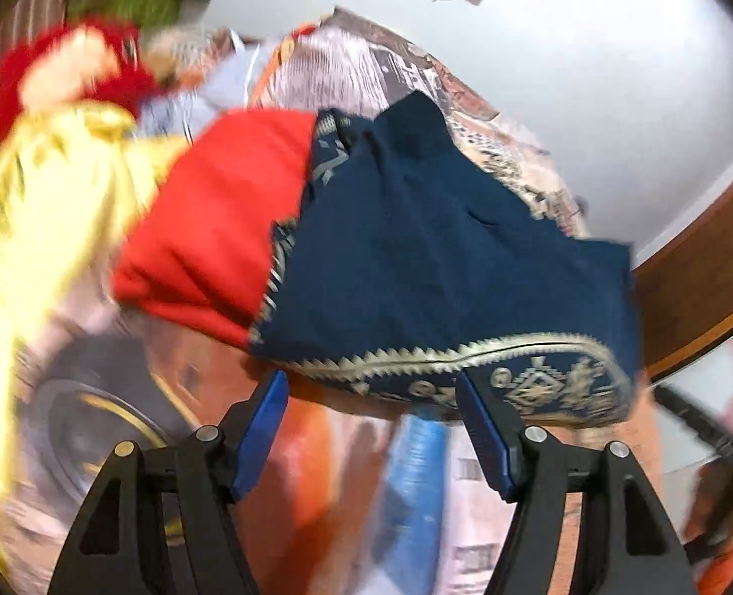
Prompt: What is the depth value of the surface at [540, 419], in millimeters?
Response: Approximately 183 mm

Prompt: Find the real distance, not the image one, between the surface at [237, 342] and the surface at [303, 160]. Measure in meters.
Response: Approximately 0.157 m

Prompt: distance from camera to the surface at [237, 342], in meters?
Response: Approximately 0.174 m

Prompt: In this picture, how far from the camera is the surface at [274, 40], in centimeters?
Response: Approximately 33.5 cm

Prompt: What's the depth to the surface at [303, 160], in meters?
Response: Approximately 0.236 m

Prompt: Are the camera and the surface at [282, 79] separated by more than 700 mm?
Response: No

